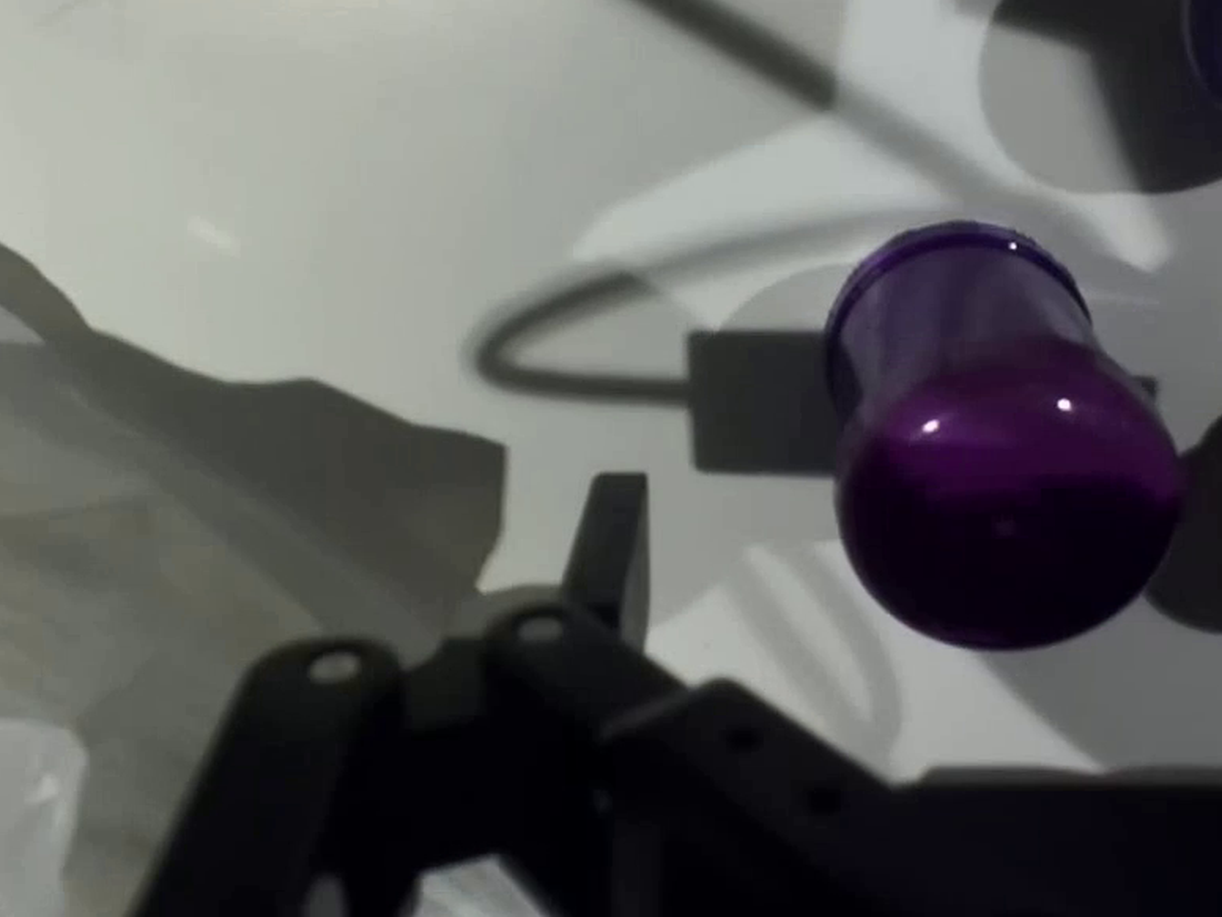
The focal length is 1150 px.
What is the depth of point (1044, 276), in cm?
18.3
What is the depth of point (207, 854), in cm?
8.5
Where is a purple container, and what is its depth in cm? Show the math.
Pixel: (1011, 478)
Edge pixels: (841, 534), (1107, 358)
Size in the image = √((1107 − 841)² + (534 − 358)²) = 319 px
Physical size ≈ 3.9 cm
Depth = focal length × physical size / size in the image = 1150 × 3.9 / 319 = 14.1 cm
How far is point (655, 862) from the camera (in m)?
0.096
